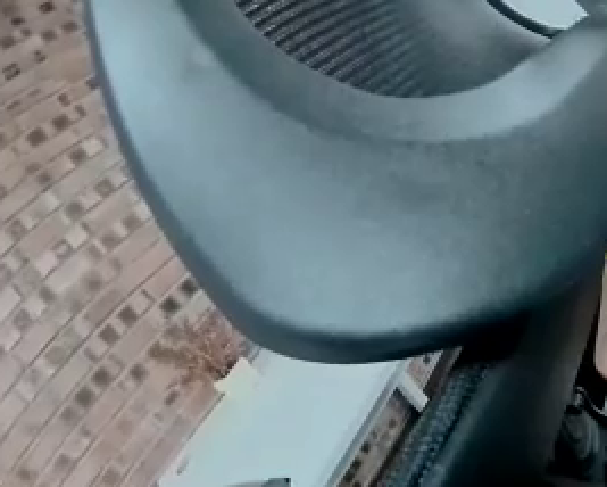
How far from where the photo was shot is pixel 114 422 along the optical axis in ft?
2.716

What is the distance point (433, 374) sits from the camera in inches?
55.59

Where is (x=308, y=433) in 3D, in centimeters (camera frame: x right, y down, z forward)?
(-0.6, 34.1, 57.0)

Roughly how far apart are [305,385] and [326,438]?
20.1 cm

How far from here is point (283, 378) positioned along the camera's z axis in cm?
81.9

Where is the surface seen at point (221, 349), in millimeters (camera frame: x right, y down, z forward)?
(-215, 260, 865)

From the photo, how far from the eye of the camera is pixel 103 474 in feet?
2.521

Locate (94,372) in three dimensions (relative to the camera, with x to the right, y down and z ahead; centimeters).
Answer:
(-56.3, 30.5, 84.3)

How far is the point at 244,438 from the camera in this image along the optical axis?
71.0cm

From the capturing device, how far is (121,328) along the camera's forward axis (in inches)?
35.83

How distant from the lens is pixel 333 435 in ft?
1.701

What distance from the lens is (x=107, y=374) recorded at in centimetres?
85.9

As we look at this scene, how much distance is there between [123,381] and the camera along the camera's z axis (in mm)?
872
